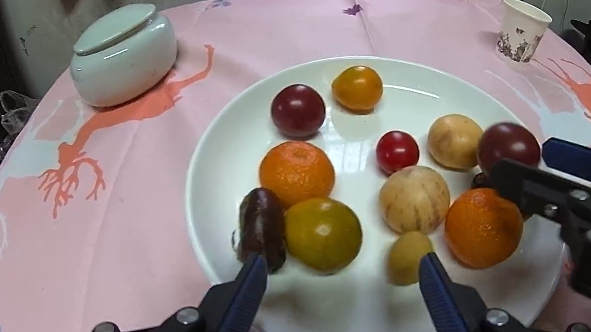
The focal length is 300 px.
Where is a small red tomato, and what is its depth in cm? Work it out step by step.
Location: (397, 149)
Endpoints: (377, 158), (416, 142)
Size in the image = √((416 - 377)² + (158 - 142)²) = 42 px
Physical size ≈ 2.9 cm
Distance = focal length · physical size / size in the image = 300 · 2.9 / 42 = 20.7 cm
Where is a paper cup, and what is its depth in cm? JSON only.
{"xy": [524, 24], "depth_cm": 29.5}
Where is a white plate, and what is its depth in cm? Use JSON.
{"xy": [354, 323], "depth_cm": 14.6}
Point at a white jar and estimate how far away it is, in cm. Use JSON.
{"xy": [125, 51], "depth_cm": 23.0}
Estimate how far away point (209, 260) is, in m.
0.14
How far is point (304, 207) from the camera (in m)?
0.15
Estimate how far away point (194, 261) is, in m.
0.17
